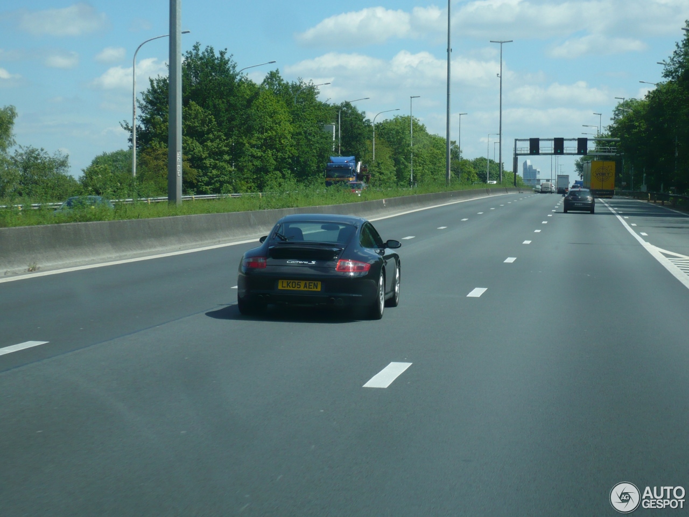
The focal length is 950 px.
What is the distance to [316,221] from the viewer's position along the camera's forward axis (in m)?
11.4

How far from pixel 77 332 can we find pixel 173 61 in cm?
1448

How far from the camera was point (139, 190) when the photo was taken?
24125mm

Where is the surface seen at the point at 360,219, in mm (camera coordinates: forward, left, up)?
(12094, -210, 499)

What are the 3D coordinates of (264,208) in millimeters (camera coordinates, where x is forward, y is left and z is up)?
(33969, 2893, 1809)

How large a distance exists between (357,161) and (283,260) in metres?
64.9

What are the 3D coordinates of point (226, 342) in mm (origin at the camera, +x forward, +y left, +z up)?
(9297, 1157, -829)

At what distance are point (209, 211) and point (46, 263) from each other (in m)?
11.2

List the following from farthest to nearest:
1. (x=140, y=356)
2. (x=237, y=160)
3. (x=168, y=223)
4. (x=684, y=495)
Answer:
(x=237, y=160) > (x=168, y=223) > (x=140, y=356) > (x=684, y=495)

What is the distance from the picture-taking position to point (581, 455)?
5383 mm

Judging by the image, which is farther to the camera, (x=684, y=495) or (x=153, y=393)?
(x=153, y=393)

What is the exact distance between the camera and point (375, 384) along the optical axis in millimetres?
7320

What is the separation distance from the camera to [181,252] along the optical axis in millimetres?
21812

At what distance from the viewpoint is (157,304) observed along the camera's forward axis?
40.5 ft

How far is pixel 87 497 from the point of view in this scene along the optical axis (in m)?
4.54

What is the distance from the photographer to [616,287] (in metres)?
15.4

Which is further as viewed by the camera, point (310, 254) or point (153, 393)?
point (310, 254)

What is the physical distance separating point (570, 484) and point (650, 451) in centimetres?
89

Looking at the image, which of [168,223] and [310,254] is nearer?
[310,254]

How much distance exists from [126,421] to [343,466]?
165cm

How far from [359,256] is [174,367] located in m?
3.51

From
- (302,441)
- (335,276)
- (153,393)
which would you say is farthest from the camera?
(335,276)

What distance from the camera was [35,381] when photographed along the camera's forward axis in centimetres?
723
